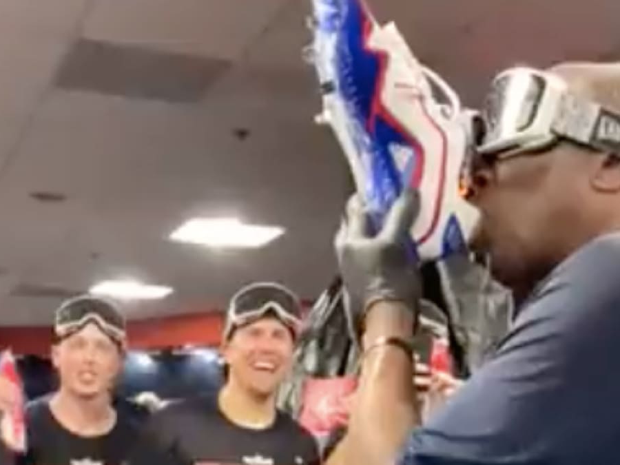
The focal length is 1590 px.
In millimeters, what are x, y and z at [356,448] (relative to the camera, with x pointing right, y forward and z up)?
(45, 1538, -210)

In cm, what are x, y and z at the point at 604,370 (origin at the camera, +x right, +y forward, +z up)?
(21, 112, -10)

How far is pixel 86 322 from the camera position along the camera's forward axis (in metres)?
3.90

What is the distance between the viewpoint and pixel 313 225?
27.2 ft

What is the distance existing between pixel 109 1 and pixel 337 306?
298 cm

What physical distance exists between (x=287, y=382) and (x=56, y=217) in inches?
213

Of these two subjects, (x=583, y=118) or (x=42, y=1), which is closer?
(x=583, y=118)

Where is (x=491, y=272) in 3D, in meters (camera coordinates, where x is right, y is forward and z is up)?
(0.16, 1.38, -0.03)

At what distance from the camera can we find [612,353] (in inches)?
44.4

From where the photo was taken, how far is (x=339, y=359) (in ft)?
7.10

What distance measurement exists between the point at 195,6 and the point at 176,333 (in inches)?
294

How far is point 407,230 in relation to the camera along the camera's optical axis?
1.64 meters

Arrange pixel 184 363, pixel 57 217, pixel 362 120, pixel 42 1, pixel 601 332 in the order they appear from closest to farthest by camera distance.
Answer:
pixel 601 332 < pixel 362 120 < pixel 42 1 < pixel 57 217 < pixel 184 363

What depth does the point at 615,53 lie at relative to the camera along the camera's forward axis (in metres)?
5.27

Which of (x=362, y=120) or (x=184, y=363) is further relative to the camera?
(x=184, y=363)

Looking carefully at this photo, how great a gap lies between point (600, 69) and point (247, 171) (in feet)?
18.9

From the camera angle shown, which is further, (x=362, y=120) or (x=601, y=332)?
(x=362, y=120)

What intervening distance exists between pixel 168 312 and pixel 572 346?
1095cm

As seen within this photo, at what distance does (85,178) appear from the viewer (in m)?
7.27

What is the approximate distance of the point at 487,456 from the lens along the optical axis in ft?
3.70

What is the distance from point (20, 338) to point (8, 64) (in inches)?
302

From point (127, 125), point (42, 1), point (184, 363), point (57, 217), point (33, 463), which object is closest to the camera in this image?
point (33, 463)

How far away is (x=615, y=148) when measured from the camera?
4.22 ft
